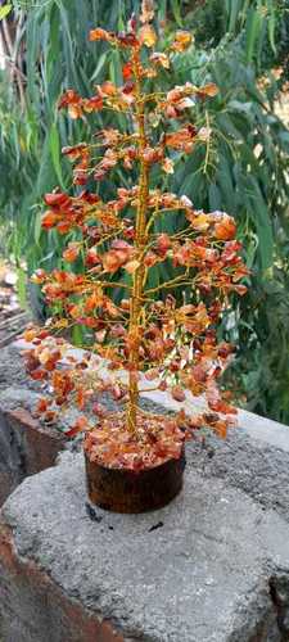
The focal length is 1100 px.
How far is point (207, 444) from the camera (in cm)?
134.1
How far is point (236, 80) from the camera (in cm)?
168.5
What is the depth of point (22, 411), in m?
1.468
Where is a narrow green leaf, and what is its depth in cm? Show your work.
Position in the image: (55, 152)
Edge pixels: (53, 123), (62, 186)
Size in pixels = √((62 − 53)² + (186 − 123)²) = 64 px
Actual size ≈ 9.0 cm
Depth = focal length × actual size ÷ size in pixels = 1100 × 9.0 ÷ 64 = 154.7 cm
